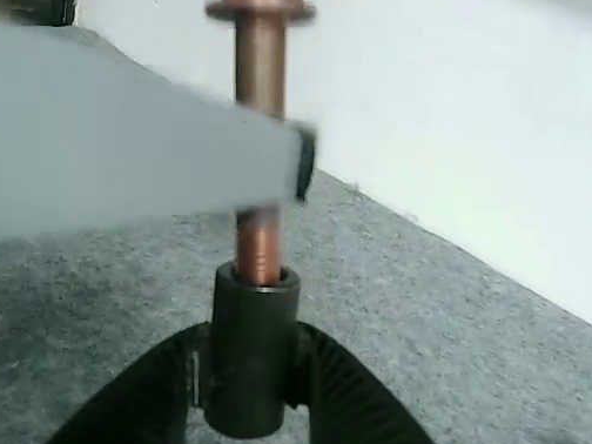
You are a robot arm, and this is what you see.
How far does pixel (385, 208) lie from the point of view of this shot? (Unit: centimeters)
Estimated at 49.8 cm.
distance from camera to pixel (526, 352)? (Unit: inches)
14.6 in.
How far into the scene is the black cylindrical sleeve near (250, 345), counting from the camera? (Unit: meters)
About 0.106 m.
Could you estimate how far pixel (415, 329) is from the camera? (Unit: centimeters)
Looks like 35.6 cm.
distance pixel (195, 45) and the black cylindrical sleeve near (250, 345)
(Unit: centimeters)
52.9 cm
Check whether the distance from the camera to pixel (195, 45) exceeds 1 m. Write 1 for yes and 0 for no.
0
